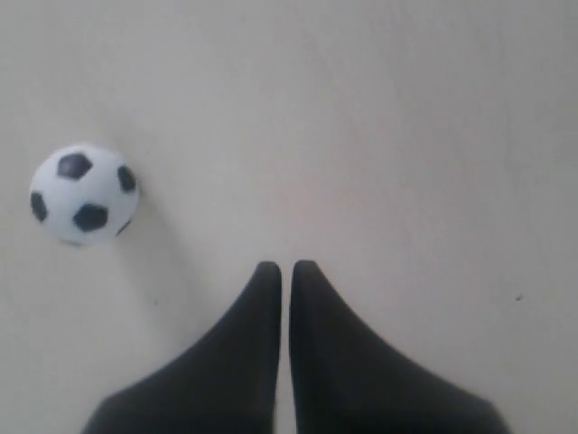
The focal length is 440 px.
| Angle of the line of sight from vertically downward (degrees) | 26 deg |
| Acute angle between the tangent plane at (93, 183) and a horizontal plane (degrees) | 54 deg |
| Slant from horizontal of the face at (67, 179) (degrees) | 41 deg |
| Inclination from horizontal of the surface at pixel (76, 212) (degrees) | 30 deg |
